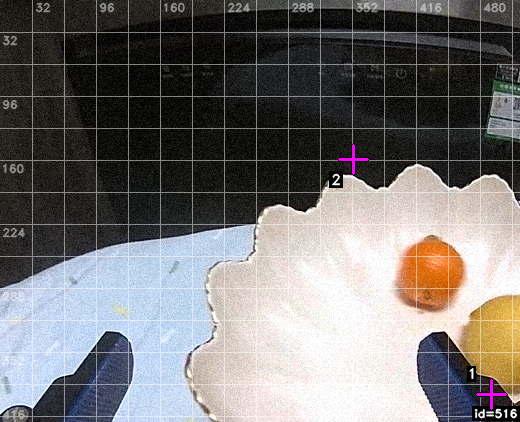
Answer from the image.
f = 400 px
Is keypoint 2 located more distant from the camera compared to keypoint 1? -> Yes.
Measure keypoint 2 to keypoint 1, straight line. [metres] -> 0.391 m.
